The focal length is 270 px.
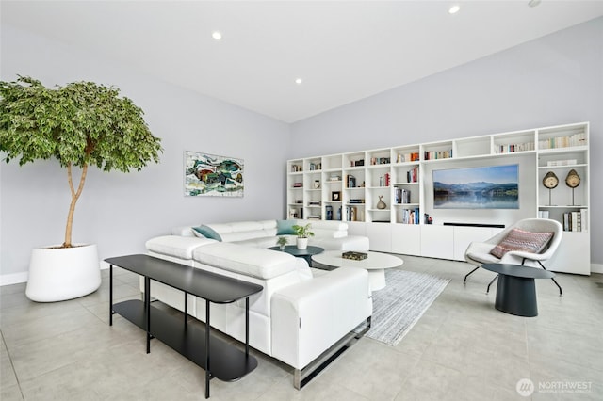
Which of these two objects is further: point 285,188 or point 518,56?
point 285,188

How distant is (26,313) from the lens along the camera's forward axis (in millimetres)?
2514

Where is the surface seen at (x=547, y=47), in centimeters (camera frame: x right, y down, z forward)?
(369, -229, 402)

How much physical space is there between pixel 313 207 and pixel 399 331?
4.72 meters

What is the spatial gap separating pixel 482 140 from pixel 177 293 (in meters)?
5.06

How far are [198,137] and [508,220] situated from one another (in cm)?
575

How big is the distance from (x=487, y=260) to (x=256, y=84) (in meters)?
4.67

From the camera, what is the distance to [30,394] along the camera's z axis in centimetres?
144

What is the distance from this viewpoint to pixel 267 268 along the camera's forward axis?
5.08ft

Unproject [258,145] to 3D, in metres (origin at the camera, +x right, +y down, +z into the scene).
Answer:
(-1.05, -1.34, 6.54)

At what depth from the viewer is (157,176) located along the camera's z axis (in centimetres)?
474

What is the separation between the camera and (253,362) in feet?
5.01

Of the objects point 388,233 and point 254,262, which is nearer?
point 254,262

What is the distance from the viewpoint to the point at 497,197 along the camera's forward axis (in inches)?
174

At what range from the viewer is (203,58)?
422cm

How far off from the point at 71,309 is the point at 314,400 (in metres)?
2.63

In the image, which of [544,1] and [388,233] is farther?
[388,233]

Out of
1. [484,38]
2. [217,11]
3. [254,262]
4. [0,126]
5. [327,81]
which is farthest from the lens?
[327,81]

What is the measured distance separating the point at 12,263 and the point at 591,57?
823 centimetres

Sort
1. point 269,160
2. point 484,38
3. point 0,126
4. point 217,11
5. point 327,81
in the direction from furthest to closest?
point 269,160, point 327,81, point 484,38, point 217,11, point 0,126

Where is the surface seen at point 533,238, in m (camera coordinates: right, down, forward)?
(2.80, 0.46, 3.23)

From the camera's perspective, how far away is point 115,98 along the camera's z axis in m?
3.09

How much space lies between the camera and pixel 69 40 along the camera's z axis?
3746mm
